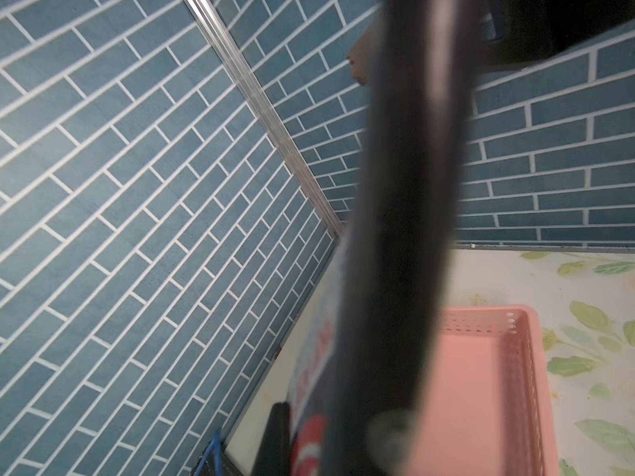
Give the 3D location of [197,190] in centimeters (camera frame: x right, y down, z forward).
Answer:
(-25.9, -9.4, 55.2)

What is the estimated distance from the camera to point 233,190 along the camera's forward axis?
61.5 cm

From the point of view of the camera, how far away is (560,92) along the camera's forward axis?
0.41m

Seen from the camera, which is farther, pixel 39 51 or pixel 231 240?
pixel 231 240

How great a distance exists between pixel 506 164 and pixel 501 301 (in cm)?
22.9

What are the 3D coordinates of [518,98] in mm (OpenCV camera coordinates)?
(290, -189, 437)

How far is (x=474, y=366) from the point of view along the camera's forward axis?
461mm

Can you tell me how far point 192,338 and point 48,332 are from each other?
24.1cm

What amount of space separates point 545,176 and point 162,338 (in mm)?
746

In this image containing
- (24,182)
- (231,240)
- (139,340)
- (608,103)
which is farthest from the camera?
(231,240)

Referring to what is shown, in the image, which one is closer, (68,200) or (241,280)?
(68,200)

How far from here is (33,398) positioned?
0.35m

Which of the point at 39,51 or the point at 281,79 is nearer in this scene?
the point at 39,51

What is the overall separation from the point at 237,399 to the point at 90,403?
0.31m

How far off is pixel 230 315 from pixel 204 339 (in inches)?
3.01

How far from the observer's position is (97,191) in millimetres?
423

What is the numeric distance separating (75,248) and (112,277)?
0.07 meters

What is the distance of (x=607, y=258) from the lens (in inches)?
19.21

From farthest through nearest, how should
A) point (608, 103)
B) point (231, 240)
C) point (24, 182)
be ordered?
point (231, 240) → point (608, 103) → point (24, 182)

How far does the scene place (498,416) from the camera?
404 mm

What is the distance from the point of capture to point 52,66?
0.38m

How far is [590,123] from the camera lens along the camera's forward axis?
421 millimetres

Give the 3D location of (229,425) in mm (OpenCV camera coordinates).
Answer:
(-215, 426, 605)
